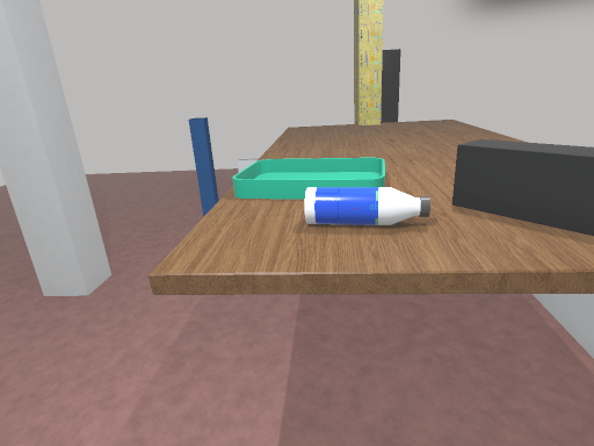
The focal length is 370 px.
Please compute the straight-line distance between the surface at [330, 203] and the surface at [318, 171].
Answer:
357 millimetres
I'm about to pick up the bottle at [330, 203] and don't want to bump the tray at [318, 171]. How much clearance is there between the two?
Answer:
94 millimetres
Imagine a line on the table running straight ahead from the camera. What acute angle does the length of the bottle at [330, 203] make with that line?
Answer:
78 degrees
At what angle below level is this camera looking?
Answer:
21 degrees
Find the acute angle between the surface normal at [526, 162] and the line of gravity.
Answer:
90 degrees
